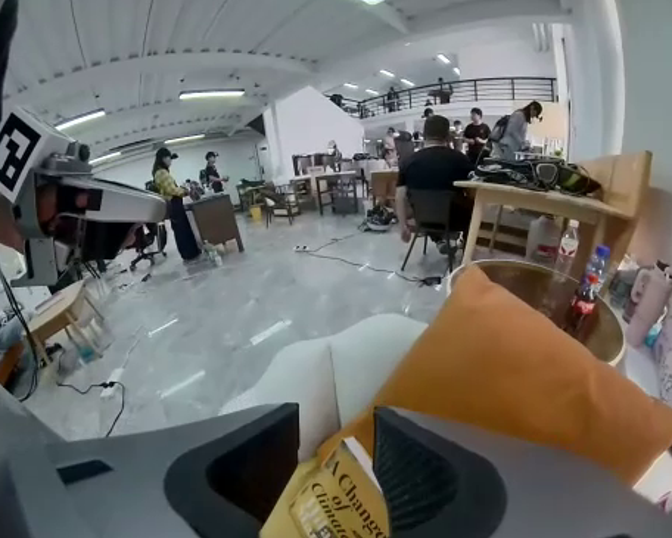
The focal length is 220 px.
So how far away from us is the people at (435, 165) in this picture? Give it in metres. around 1.32 m
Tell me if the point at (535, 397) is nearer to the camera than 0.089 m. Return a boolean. false
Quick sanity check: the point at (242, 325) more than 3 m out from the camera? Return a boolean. false
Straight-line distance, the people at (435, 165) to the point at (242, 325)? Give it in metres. around 1.58 m
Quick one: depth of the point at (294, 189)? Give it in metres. around 4.59 m
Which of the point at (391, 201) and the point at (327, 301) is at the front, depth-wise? the point at (327, 301)
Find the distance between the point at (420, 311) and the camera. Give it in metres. around 1.26 m
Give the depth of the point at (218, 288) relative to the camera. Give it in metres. around 1.87 m
